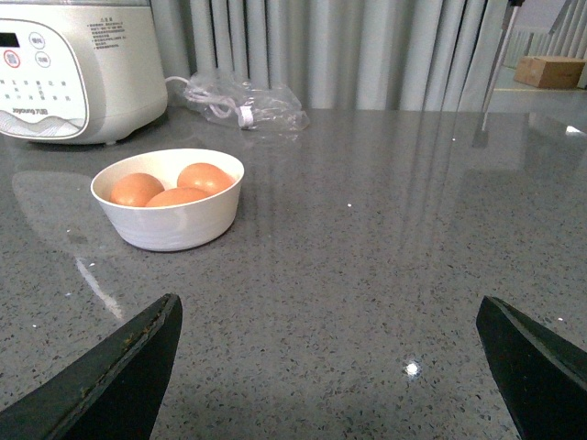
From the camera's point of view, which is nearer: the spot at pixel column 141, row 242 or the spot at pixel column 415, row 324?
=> The spot at pixel column 415, row 324
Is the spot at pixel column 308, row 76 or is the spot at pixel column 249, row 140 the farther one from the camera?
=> The spot at pixel column 308, row 76
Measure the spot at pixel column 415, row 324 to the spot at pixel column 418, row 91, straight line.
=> 580 mm
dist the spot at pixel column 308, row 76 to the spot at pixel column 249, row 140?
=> 253 mm
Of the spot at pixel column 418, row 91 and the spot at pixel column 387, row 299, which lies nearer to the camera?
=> The spot at pixel column 387, row 299
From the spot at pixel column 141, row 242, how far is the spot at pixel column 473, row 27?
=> 648 mm
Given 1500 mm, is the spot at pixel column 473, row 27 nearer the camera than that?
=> Yes
